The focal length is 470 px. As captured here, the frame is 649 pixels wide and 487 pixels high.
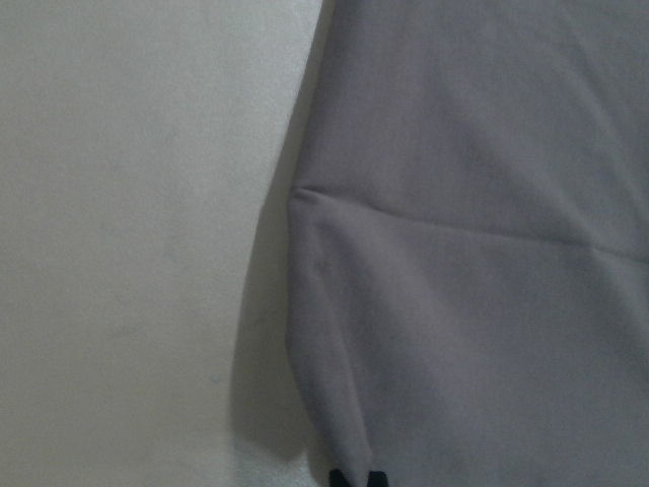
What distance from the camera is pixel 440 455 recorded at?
0.186 metres

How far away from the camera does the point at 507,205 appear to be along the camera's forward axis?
0.709 ft

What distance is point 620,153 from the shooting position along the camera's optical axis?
249mm

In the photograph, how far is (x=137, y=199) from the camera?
0.158m

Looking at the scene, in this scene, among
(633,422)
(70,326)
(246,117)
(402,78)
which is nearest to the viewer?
(70,326)

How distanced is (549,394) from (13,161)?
0.234 m

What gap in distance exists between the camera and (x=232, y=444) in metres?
0.166

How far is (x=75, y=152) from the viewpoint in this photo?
0.151 m

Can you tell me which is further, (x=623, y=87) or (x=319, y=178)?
(x=623, y=87)

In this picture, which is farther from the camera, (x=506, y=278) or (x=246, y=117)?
(x=506, y=278)

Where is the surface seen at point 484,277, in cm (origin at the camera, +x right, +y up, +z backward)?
(7.1, -1.4, -21.0)

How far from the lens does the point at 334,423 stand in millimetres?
161

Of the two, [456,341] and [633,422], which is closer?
[456,341]

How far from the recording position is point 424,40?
203 mm

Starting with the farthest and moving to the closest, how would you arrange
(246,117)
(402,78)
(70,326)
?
(402,78) > (246,117) > (70,326)

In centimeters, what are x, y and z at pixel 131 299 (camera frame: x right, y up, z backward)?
(-6.4, -1.8, -15.6)

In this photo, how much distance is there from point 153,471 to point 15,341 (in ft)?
0.198

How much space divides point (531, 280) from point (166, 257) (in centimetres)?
16.3

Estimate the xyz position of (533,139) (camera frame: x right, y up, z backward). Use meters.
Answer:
(0.100, 0.051, -0.225)

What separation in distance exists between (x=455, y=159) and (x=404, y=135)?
0.028 m

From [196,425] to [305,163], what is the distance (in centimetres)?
10.1

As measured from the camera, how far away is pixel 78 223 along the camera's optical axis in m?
0.151

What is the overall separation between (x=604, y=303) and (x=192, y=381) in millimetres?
204
